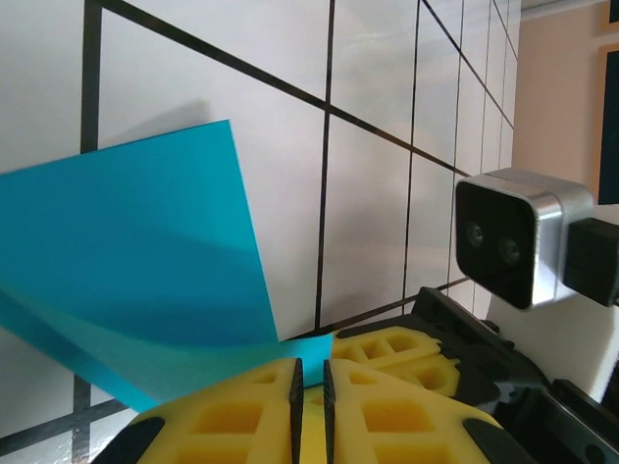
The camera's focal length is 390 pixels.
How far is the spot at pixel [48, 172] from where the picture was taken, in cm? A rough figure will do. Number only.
8
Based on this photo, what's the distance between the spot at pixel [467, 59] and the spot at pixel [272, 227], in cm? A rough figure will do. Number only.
30
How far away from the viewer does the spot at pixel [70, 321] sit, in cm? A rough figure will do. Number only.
9
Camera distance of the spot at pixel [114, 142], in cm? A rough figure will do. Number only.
10
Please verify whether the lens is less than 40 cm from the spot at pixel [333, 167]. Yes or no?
yes
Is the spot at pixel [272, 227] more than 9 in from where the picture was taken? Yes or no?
no
